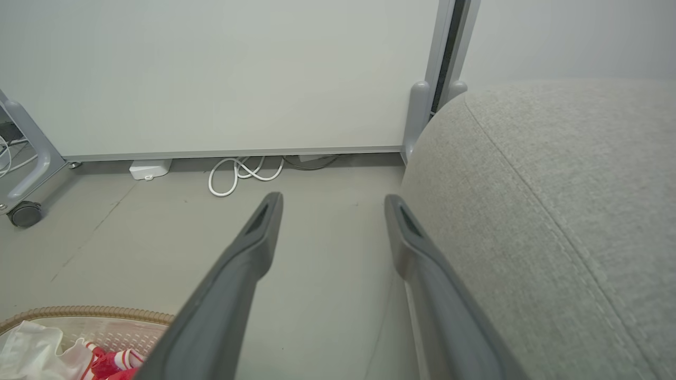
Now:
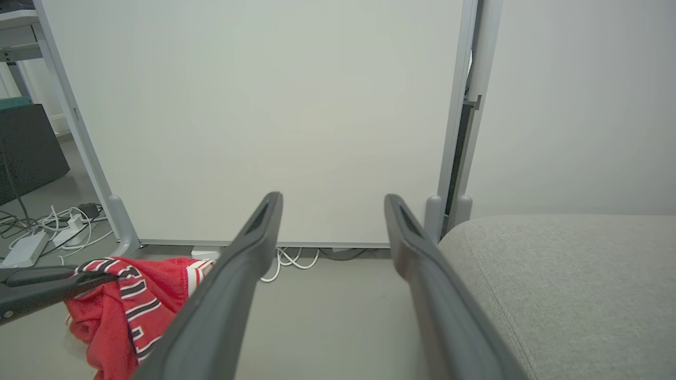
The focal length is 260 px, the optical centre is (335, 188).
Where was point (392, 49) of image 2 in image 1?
out of view
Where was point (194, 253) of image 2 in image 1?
[133, 169]
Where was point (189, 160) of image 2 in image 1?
[90, 39]
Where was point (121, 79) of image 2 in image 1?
out of view
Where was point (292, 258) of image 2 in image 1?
[252, 170]
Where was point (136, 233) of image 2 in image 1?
[56, 148]
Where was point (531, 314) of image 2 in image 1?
[586, 192]
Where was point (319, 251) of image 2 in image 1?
[283, 160]
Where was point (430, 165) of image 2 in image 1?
[418, 37]
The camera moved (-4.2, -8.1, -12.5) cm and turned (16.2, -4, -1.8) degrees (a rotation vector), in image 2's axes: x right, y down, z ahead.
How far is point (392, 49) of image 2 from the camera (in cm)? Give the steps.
Match in image 1: out of view, so can't triangulate
Estimated depth ≈ 55.5 cm
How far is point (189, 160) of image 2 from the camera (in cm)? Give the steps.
Match in image 1: (90, 39)
Lens distortion: too large to triangulate
Estimated depth ≈ 70.7 cm
